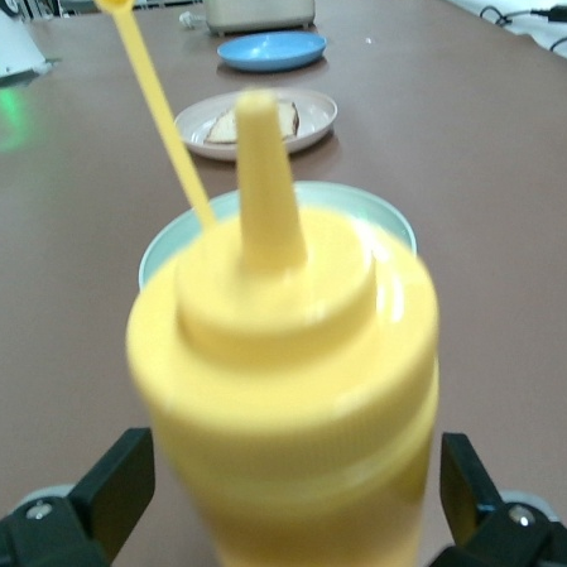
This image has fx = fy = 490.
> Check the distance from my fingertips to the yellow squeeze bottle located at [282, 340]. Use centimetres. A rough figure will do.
~10 centimetres.
